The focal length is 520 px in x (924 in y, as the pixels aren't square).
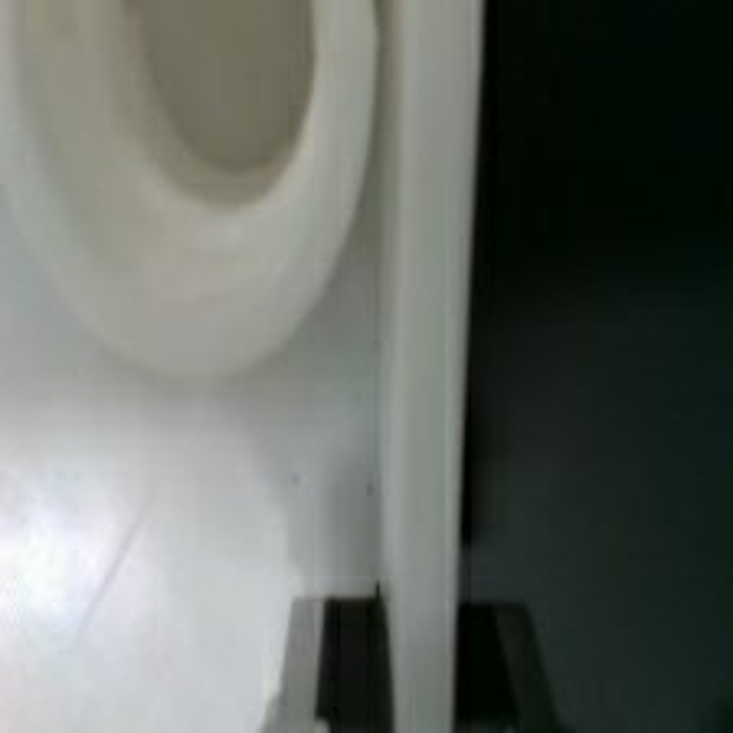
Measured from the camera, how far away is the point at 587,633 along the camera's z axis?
12.1 centimetres
